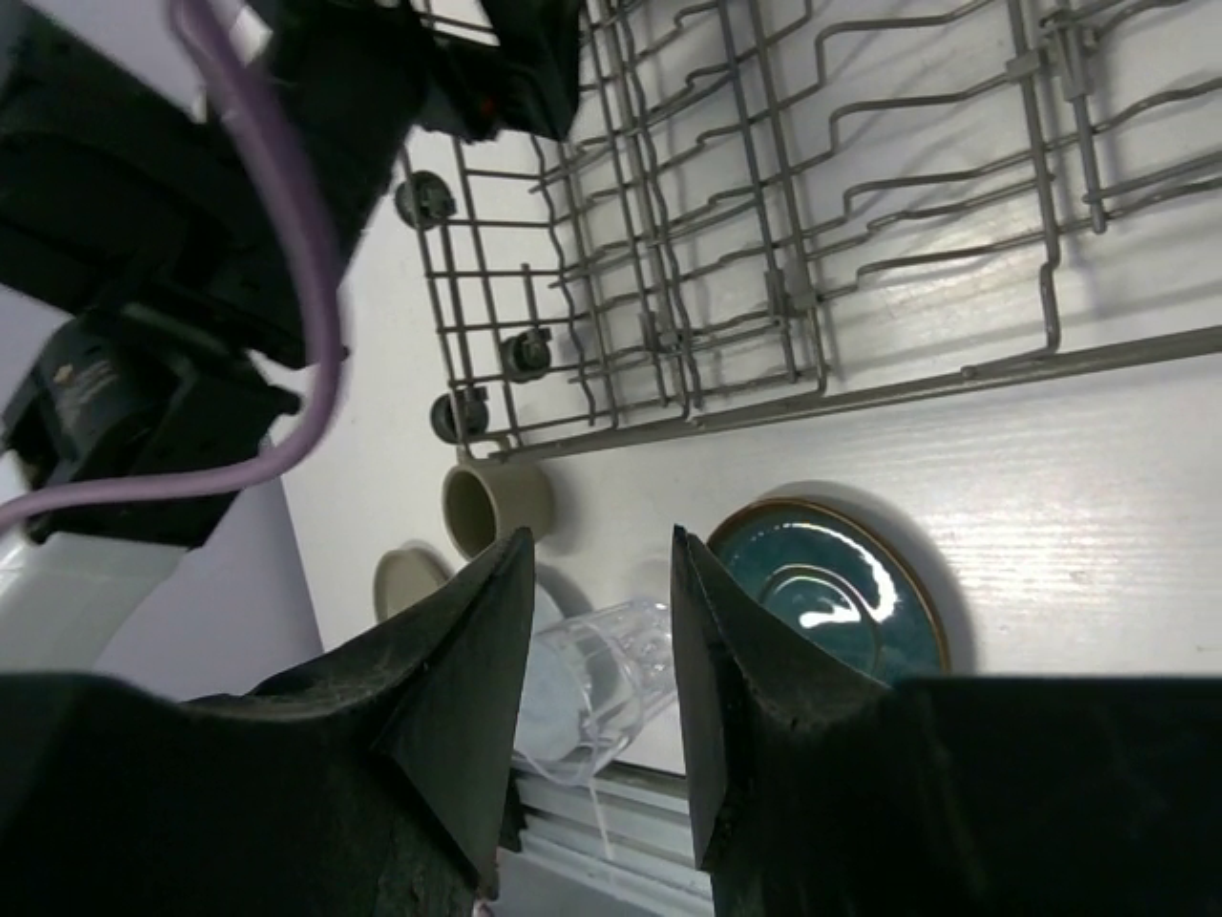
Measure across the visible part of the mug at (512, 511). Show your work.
Real size: about 7.5 cm
Endpoints: (443, 511), (552, 511)
Size in the image = 552 - 443 = 109 px
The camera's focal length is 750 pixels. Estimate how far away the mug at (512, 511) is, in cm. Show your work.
Depth = focal length * real size / size in the image = 750 * 7.5 / 109 = 51.6 cm
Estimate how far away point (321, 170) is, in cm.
25.4
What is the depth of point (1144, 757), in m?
0.031
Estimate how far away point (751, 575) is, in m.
0.389
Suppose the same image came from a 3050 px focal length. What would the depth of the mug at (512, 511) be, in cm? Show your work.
Depth = focal length * real size / size in the image = 3050 * 7.5 / 109 = 209.9 cm
